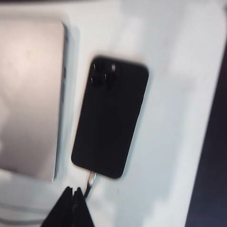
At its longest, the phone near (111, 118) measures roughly 16.3 centimetres.
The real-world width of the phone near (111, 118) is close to 7.9 centimetres.
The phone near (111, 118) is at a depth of 29.6 centimetres.
